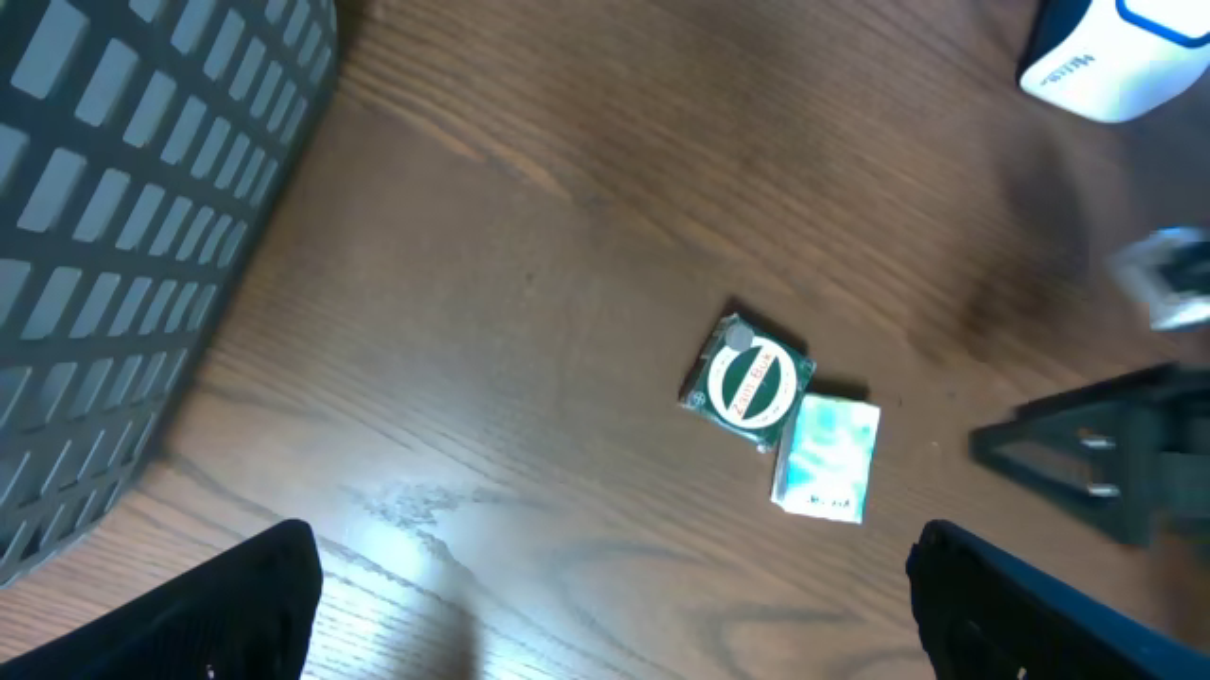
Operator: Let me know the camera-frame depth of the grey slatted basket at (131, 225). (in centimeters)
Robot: Close to 22.5 centimeters.
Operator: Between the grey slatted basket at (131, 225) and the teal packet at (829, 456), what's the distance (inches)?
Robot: Somewhere around 14.4 inches.
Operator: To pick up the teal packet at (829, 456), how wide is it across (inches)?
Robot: Probably around 2.2 inches.
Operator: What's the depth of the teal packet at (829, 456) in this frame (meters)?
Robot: Somewhere near 0.378 meters.
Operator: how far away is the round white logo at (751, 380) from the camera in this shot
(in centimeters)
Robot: It's 37.7 centimeters away.
